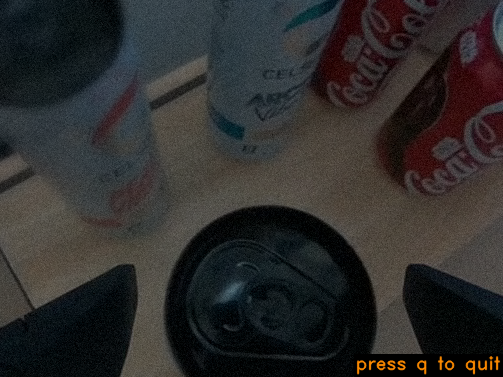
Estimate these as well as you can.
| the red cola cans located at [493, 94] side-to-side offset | Right: 11.0 centimetres. |
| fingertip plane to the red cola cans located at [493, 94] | 10.7 centimetres. |
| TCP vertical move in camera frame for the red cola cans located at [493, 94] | Up. |
